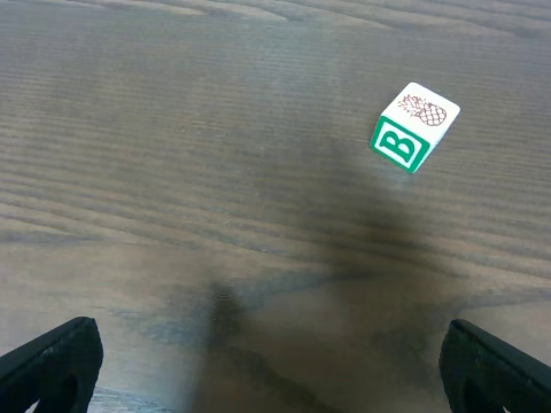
1. How far is the spot at [327, 78] away from the spot at [206, 220] (inches)? Format: JSON
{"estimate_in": 4.9}
2. How far is the spot at [125, 176] away from the spot at [181, 256] (inches)? Format: JSON
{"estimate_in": 2.4}
3. How far is the spot at [370, 157] away from the spot at [427, 78] (inches)? Format: JSON
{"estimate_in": 3.0}
4. What's the camera depth reading for the spot at [370, 157] (inches)? Format: JSON
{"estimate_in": 8.5}
5. Distance from camera: which is greater, the spot at [427, 78] or the spot at [206, 220]? Format: JSON
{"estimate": "spot at [427, 78]"}
